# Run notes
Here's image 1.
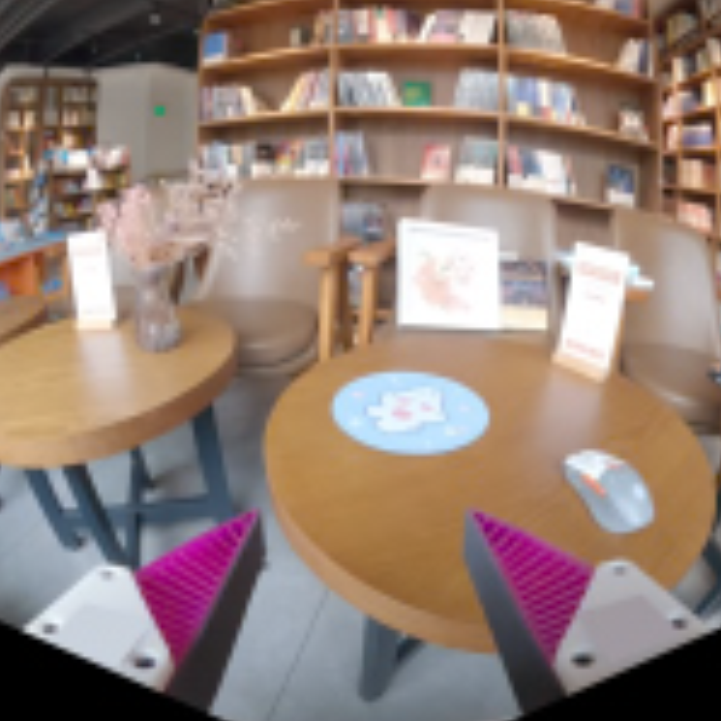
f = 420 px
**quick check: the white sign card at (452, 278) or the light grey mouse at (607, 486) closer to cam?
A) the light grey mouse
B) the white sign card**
A) the light grey mouse

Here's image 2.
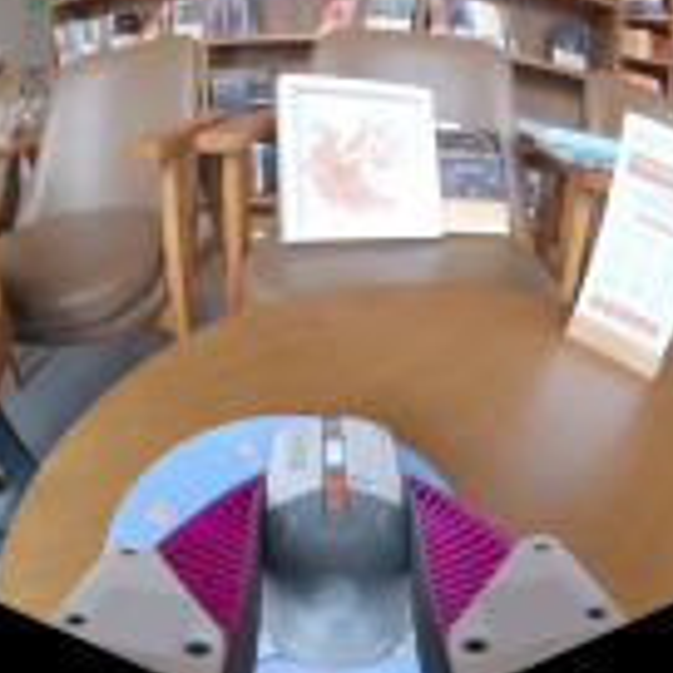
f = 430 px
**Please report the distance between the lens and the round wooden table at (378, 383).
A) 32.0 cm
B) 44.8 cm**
A) 32.0 cm

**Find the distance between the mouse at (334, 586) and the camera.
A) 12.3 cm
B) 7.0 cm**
A) 12.3 cm

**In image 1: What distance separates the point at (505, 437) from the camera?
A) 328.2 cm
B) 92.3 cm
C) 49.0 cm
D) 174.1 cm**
C) 49.0 cm

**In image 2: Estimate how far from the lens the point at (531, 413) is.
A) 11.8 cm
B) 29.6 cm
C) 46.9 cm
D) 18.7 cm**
B) 29.6 cm

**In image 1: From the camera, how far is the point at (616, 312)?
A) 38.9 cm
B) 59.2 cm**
B) 59.2 cm

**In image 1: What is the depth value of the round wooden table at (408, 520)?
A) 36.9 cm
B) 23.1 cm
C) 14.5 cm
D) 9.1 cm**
A) 36.9 cm

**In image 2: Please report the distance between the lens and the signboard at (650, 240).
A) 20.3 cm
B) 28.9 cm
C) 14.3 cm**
B) 28.9 cm

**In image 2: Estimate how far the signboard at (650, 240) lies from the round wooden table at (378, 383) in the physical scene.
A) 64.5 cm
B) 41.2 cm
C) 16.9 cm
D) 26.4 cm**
D) 26.4 cm

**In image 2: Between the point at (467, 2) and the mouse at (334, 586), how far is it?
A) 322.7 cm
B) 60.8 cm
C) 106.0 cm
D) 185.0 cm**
D) 185.0 cm

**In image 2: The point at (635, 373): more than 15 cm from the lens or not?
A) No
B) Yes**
B) Yes

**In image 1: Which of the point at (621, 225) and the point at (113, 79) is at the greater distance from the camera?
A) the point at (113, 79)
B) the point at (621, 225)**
A) the point at (113, 79)

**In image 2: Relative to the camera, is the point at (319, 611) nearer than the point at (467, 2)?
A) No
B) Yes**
B) Yes

